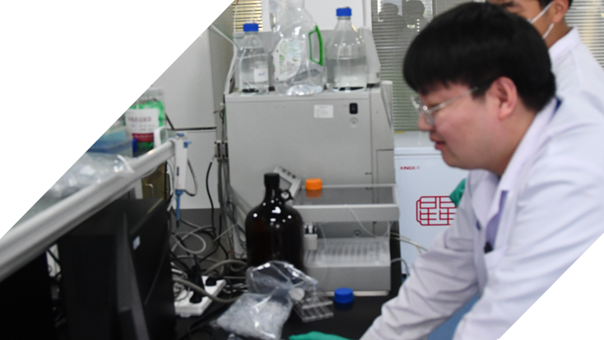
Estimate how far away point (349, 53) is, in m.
1.71
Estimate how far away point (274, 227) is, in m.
1.31
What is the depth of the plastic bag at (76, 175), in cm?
87.1
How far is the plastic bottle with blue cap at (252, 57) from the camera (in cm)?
172.6
